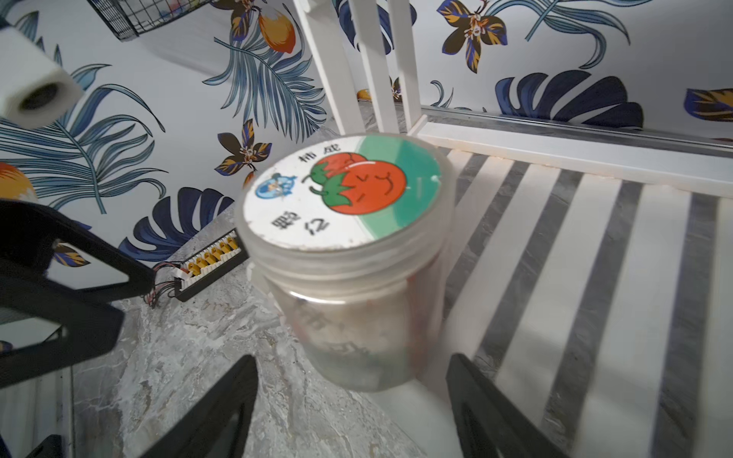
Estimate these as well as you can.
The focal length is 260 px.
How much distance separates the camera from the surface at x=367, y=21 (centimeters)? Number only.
16.5
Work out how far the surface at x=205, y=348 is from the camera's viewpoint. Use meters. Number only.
0.336
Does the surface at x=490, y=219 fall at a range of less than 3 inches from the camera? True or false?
false
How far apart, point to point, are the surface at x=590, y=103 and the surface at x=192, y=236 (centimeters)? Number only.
74.4
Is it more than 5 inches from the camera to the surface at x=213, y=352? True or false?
true
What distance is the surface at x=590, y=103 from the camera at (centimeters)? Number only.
38.1
